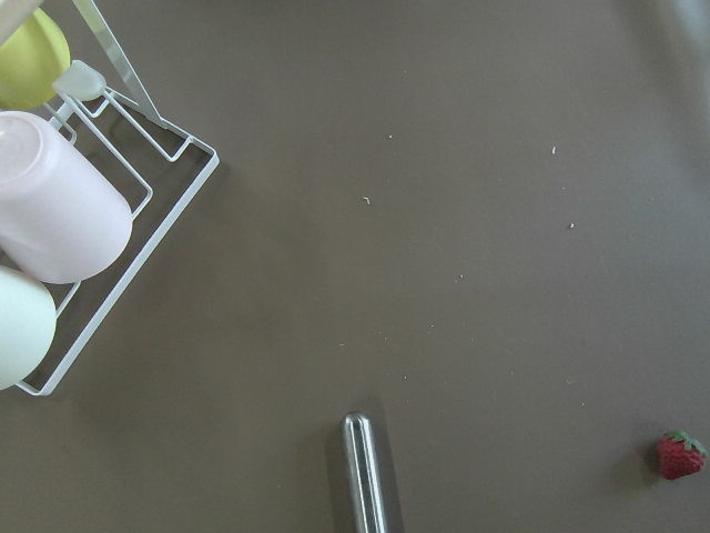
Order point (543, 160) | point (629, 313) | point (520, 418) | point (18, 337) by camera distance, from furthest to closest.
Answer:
point (543, 160) → point (629, 313) → point (520, 418) → point (18, 337)

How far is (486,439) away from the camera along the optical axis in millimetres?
394

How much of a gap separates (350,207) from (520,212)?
14.7 cm

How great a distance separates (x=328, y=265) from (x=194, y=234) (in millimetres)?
111

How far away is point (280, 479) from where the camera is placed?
377 mm

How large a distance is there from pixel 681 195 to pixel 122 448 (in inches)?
19.95

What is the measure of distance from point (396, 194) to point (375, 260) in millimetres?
61

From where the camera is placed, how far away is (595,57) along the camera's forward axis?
0.489 meters

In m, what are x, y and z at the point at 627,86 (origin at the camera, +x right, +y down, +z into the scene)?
(0.255, -0.172, 0.483)

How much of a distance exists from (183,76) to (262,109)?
0.250 ft

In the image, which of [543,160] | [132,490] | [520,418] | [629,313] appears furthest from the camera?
[543,160]

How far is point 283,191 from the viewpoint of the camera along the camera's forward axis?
1.418 feet

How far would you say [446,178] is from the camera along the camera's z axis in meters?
0.447

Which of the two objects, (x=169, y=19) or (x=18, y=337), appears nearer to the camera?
(x=18, y=337)

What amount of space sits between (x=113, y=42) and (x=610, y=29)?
44.4 cm

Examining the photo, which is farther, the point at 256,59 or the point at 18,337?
the point at 256,59

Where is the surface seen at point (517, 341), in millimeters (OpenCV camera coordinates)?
(130, 58, 415)

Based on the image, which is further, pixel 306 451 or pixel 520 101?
pixel 520 101

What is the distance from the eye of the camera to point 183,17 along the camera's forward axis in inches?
18.40

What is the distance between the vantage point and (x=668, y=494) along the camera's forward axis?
39.4cm

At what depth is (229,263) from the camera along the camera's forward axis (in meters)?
0.414

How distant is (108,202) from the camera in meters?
0.308

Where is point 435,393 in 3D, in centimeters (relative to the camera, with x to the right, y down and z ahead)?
(6.2, 9.6, 40.0)
